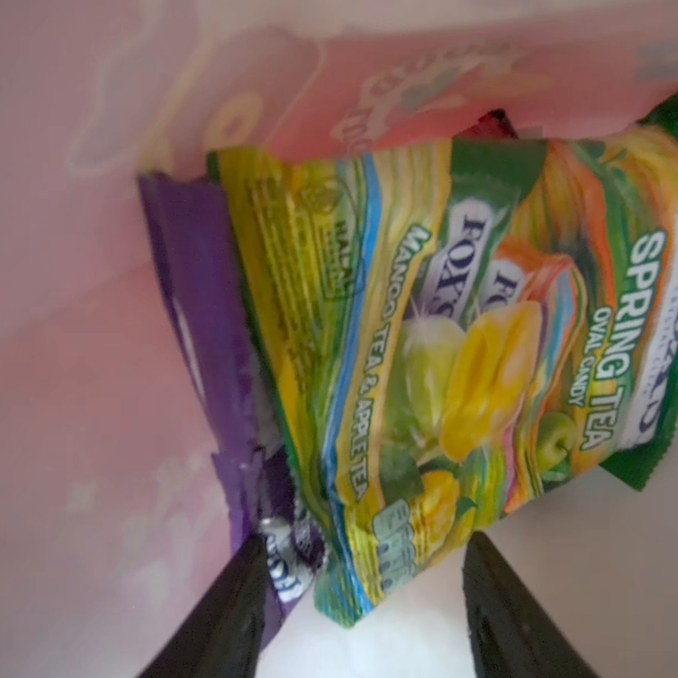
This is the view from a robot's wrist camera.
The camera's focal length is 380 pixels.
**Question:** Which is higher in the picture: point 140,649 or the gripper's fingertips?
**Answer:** The gripper's fingertips

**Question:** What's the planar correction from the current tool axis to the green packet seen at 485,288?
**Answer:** Right: 2.5 cm, then up: 6.0 cm

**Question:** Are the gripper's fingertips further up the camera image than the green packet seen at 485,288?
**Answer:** Nope

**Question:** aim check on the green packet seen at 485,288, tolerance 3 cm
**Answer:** Nope

